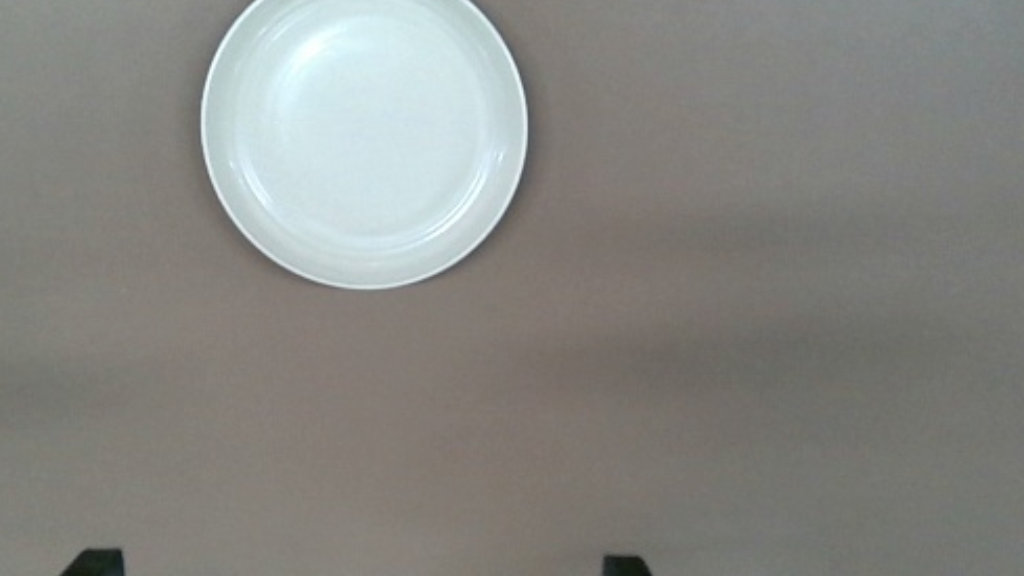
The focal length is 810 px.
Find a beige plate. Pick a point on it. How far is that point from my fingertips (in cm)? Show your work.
Where the fingertips would meet: pixel (370, 572), depth: about 16.4 cm
Beige plate: pixel (365, 124), depth: about 51.2 cm
Forward = object depth - fingertip depth = 51.2 - 16.4 = 34.8 cm
Right of the fingertips: about -2.6 cm
Down from the fingertips: about -15.6 cm
Distance = sqrt(forward^2 + right^2 + down^2) = sqrt(34.8^2 + (-2.6)^2 + (-15.6)^2) = 38.2 cm
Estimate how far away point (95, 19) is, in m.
0.495
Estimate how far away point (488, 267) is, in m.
0.541
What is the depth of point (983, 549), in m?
0.602
